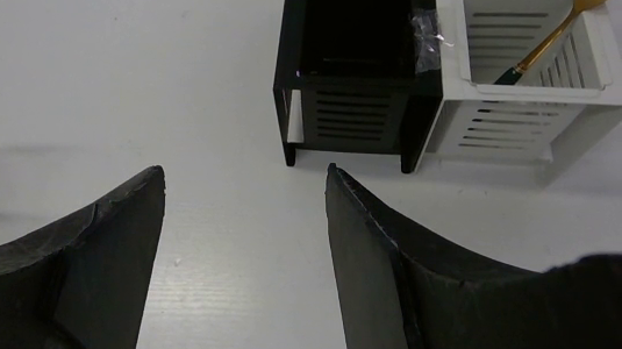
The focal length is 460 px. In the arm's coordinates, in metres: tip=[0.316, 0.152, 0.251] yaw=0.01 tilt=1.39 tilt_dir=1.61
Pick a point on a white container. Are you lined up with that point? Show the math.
White container: at (543, 121)
Where the gripper would land if lowered vertically: (301, 297)
Error right in the image ≈ 0.174 m
Error up in the image ≈ 0.095 m
Image right, in the arm's axes = (cos(yaw), sin(yaw)) = (cos(0.01), sin(0.01)) = (1.000, 0.010)
Image up, in the arm's axes = (-sin(yaw), cos(yaw)) = (-0.010, 1.000)
Move = error right × image right + error up × image up = 0.174 × (1.000, 0.010) + 0.095 × (-0.010, 1.000) = (0.173, 0.097) m
Target = tip + move = (0.316, 0.152) + (0.173, 0.097) = (0.489, 0.249) m
Length of the move = √(0.173² + 0.097²) = 0.198 m
Lined up (within 0.02 m)? 0.198 ≥ 0.02, so no
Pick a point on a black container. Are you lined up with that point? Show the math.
Black container: at (347, 48)
Where the gripper would land if lowered vertically: (301, 297)
Error right in the image ≈ 0.051 m
Error up in the image ≈ 0.190 m
Image right, in the arm's axes = (cos(yaw), sin(yaw)) = (cos(0.01), sin(0.01)) = (1.000, 0.010)
Image up, in the arm's axes = (-sin(yaw), cos(yaw)) = (-0.010, 1.000)
Move = error right × image right + error up × image up = 0.051 × (1.000, 0.010) + 0.190 × (-0.010, 1.000) = (0.049, 0.191) m
Target = tip + move = (0.316, 0.152) + (0.049, 0.191) = (0.365, 0.343) m
Length of the move = √(0.049² + 0.191²) = 0.197 m
Lined up (within 0.02 m)? 0.197 ≥ 0.02, so no
